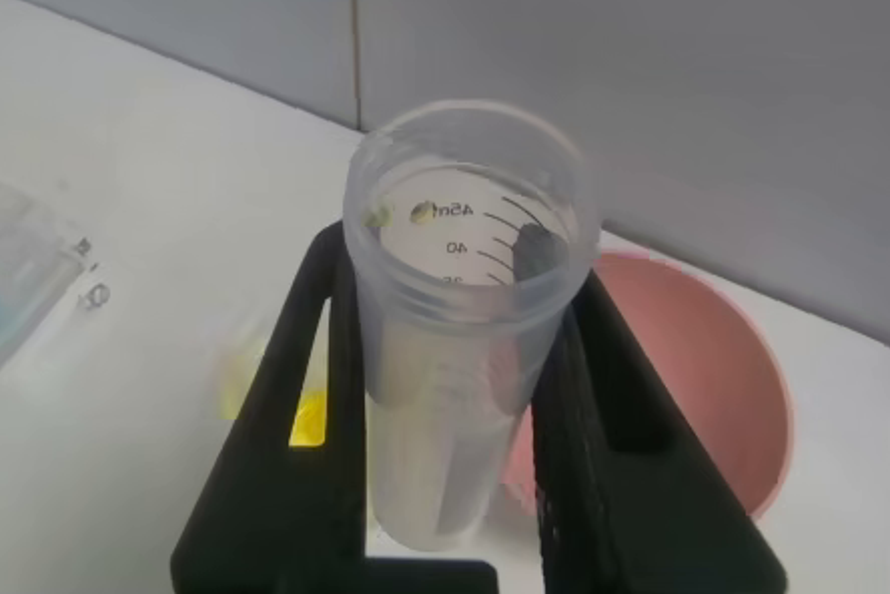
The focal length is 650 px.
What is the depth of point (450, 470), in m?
0.124
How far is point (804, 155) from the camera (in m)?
0.323
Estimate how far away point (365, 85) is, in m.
0.433
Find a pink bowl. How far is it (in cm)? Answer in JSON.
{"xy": [706, 350], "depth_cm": 34.0}
